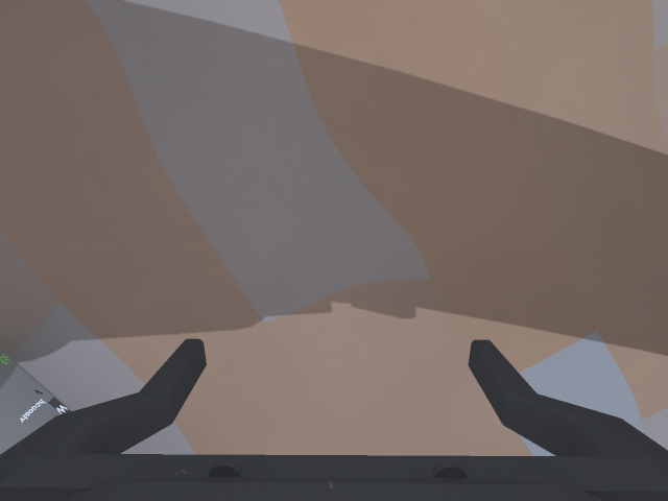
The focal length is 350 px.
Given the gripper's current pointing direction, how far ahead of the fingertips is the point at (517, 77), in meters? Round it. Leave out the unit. 0.03
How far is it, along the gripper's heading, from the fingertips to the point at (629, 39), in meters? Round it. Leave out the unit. 0.03
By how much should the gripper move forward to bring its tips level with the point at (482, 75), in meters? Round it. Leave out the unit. 0.03
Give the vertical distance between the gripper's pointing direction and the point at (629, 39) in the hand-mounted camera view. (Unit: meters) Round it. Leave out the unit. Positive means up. +0.09
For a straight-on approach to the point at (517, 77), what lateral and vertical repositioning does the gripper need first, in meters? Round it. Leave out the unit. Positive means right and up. +0.06, +0.08
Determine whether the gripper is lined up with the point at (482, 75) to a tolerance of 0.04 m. No
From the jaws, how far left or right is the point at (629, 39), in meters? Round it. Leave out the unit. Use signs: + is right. +0.09
